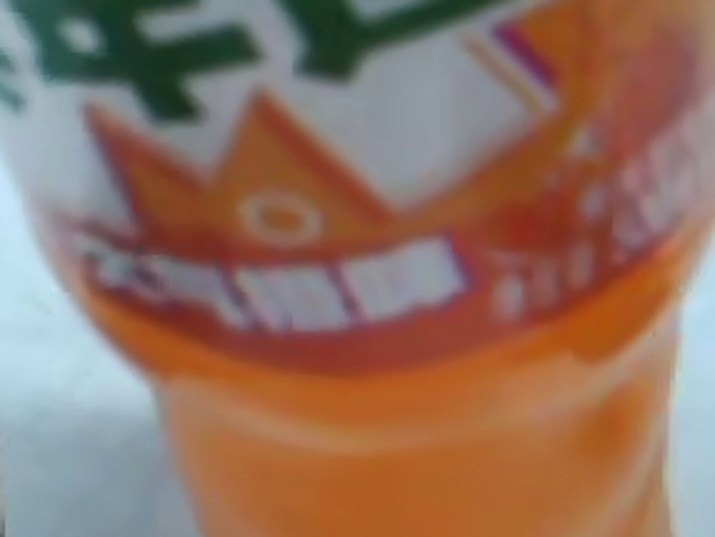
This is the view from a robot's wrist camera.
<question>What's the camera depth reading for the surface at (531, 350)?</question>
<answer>About 3.4 inches.</answer>
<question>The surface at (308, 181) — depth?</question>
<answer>About 2.7 inches.</answer>
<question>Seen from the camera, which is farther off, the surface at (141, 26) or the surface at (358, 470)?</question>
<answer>The surface at (358, 470).</answer>
